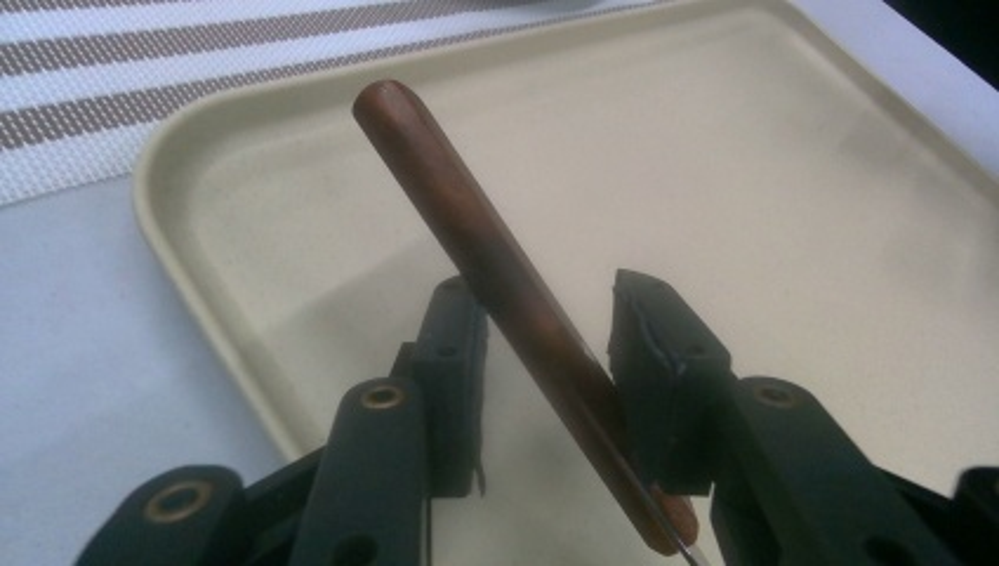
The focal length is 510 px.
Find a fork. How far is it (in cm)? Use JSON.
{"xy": [519, 307], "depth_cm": 8.5}
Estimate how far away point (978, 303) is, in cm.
23.5
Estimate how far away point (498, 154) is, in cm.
16.8
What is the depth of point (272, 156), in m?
0.136
